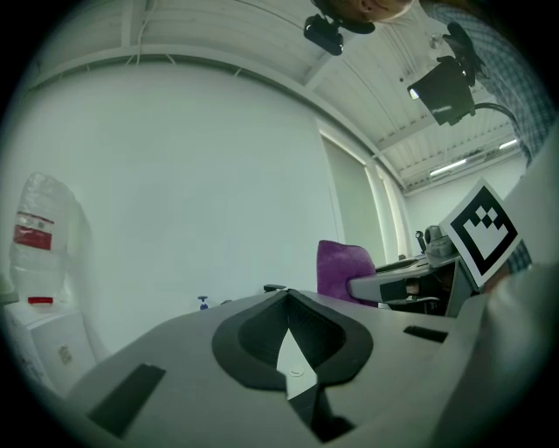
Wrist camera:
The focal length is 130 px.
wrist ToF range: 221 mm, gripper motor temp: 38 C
In this picture, how far from the camera is the spot at x=287, y=249? Answer: The camera is 707 mm from the spot at x=287, y=249.
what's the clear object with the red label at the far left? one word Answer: Bottle
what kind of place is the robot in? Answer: It's an indoor room with white walls and a ribbed white ceiling, like a lab or workshop.
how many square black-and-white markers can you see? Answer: There is one.
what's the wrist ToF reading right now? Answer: 221 mm
